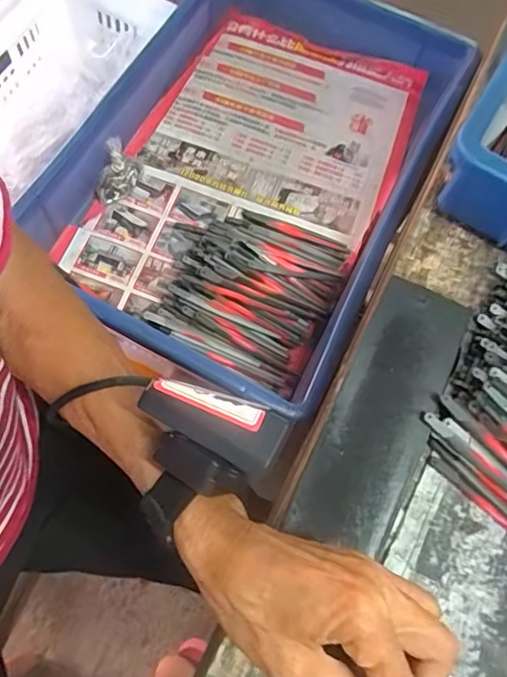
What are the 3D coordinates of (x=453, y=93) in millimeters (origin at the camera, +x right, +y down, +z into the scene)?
(189, -233, 518)

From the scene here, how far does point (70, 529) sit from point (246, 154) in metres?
0.387

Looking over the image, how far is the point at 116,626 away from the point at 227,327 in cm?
64.2

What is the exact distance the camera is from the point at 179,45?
0.549 metres

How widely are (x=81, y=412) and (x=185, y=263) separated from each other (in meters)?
0.220

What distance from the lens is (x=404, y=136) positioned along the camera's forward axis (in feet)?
2.017

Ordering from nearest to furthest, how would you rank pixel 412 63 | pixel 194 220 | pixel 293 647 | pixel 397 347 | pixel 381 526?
1. pixel 293 647
2. pixel 381 526
3. pixel 397 347
4. pixel 194 220
5. pixel 412 63

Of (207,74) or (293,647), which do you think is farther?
(207,74)

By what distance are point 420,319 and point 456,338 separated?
0.090 ft

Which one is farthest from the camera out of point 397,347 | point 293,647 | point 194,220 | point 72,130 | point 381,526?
point 72,130

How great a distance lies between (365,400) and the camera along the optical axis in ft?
1.154

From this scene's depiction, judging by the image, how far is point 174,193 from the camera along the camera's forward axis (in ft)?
1.697

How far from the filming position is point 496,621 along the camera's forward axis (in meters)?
0.330

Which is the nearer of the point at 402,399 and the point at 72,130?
the point at 402,399

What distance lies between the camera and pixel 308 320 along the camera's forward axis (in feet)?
1.553

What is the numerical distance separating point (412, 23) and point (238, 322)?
0.352m

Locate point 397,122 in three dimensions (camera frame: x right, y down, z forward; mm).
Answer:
(155, -234, 587)

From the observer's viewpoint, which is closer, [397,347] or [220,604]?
[220,604]

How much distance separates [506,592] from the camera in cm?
33.6

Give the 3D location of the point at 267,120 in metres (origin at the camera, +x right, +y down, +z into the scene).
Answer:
(0.014, -0.228, 0.557)

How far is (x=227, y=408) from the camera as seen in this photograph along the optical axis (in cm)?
25.8

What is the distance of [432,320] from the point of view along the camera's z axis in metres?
0.376

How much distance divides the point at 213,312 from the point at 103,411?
0.181 meters
